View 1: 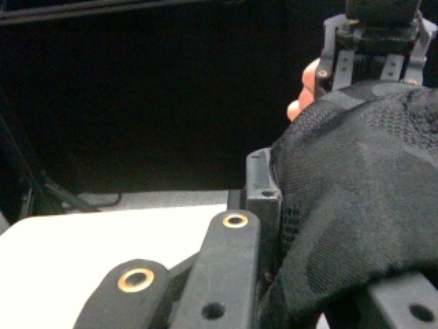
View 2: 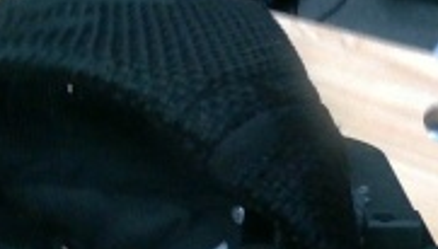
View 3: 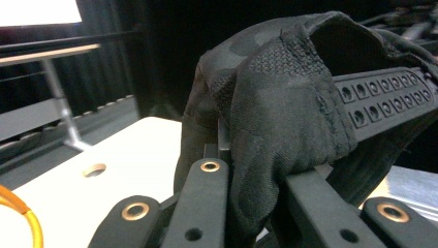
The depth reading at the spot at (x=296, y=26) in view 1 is 1.12 m.
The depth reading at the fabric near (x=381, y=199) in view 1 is 0.06 m.
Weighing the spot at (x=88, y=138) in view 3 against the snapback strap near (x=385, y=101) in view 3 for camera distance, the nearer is the snapback strap near (x=385, y=101) in view 3.
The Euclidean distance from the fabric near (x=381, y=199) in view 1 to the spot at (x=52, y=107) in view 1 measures 1.57 m.
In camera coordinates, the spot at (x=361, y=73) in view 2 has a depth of 0.43 m.
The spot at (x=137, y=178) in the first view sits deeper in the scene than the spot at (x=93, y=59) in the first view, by 0.30 m.
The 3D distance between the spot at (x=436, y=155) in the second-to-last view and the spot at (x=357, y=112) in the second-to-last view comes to 0.07 m.
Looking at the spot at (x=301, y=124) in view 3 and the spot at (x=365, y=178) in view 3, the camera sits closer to the spot at (x=301, y=124) in view 3.
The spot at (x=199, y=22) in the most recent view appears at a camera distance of 1.29 m.
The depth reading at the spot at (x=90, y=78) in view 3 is 2.18 m.
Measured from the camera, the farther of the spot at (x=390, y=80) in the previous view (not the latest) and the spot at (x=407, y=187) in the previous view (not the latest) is the spot at (x=390, y=80) in the previous view (not the latest).
